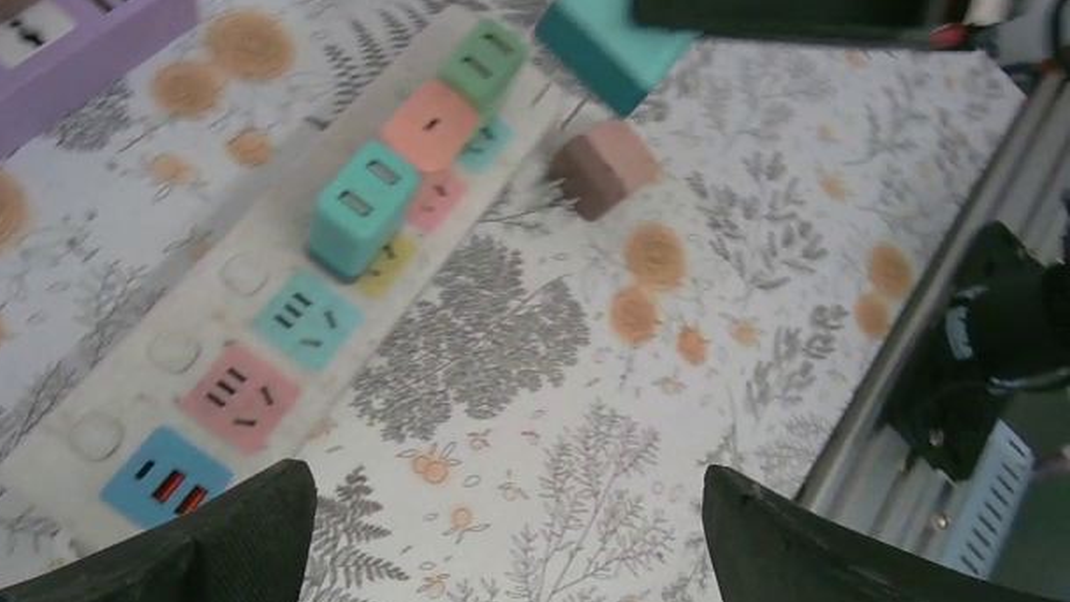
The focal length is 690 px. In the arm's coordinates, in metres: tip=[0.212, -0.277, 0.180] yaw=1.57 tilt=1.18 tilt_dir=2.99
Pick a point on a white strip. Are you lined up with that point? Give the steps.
White strip: pixel (298, 321)
Spot straight below the gripper: (381, 535)
Gap right in the picture ≈ -0.044 m
Gap up in the picture ≈ 0.084 m
Picture right, in the arm's axes = (cos(yaw), sin(yaw)) = (cos(1.57), sin(1.57)) = (0.001, 1.000)
Picture up, in the arm's axes = (-sin(yaw), cos(yaw)) = (-1.000, 0.001)
Move = gap right * picture right + gap up * picture up = -0.044 * (0.001, 1.000) + 0.084 * (-1.000, 0.001) = (-0.084, -0.044) m
New position = tip + move = (0.212, -0.277) + (-0.084, -0.044) = (0.128, -0.321) m
Length of the move = sqrt((-0.084)^2 + (-0.044)^2) = 0.095 m
Lined up (within 0.02 m)? 0.095 >= 0.02, so no
